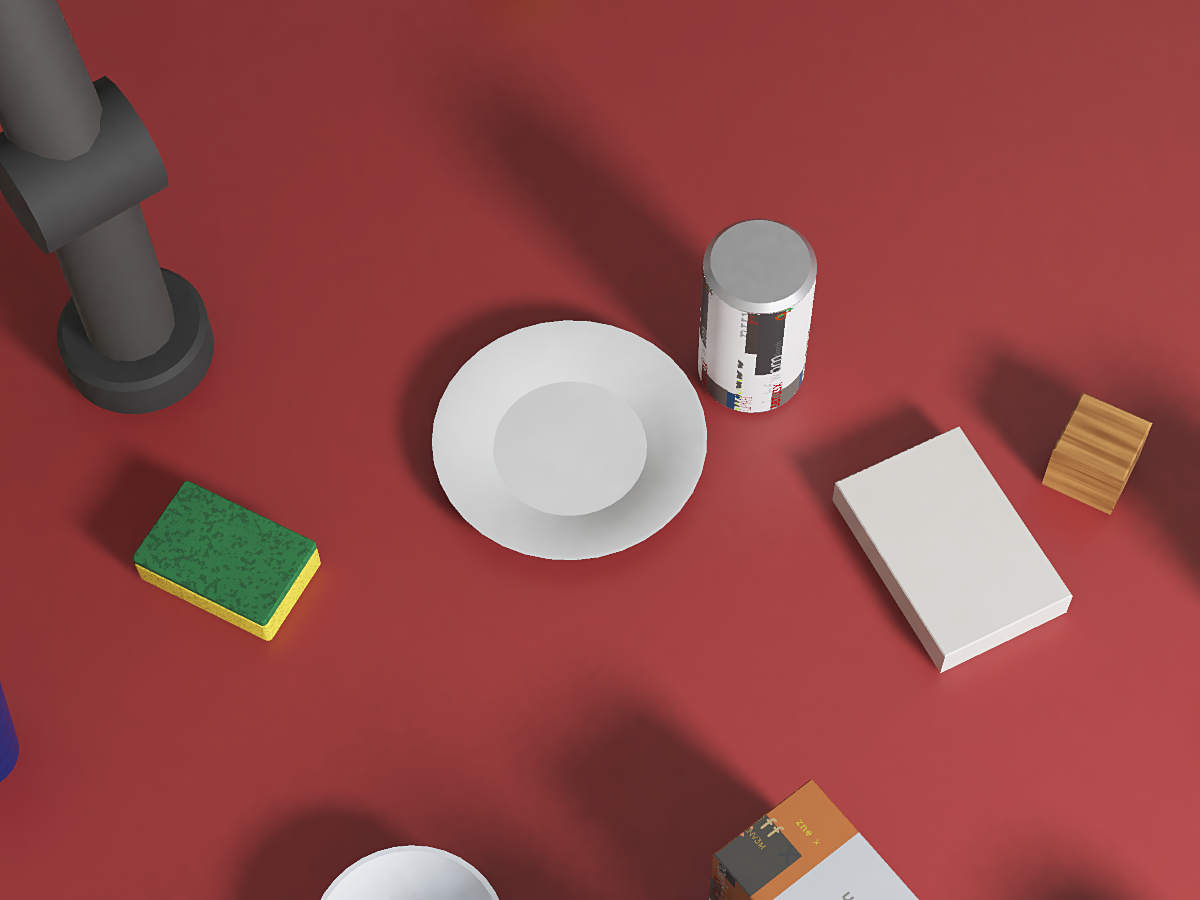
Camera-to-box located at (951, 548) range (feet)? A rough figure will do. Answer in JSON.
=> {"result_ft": 4}
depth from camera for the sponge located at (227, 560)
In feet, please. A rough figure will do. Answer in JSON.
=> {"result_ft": 4}
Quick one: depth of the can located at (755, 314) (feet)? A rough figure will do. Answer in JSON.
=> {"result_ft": 4}
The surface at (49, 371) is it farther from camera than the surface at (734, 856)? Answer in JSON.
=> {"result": true}
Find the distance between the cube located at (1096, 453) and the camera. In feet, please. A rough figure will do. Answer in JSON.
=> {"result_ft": 4}
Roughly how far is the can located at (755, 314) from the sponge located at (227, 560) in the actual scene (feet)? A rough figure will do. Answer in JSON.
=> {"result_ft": 1}
